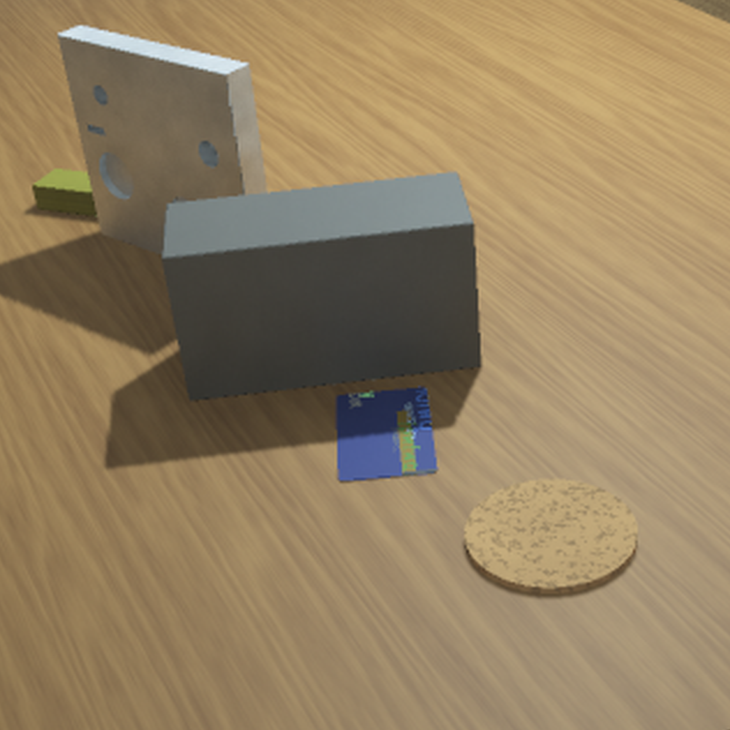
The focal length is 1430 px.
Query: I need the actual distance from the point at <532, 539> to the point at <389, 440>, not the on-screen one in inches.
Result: 5
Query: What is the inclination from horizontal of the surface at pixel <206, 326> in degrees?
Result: 90
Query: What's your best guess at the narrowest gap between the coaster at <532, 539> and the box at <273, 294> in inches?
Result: 5
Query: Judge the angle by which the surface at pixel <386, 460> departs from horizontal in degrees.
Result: 0
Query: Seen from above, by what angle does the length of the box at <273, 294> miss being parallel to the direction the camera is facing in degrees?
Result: 89
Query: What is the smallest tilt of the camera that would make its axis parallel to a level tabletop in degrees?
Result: 31
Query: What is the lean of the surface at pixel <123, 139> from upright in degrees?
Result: 1
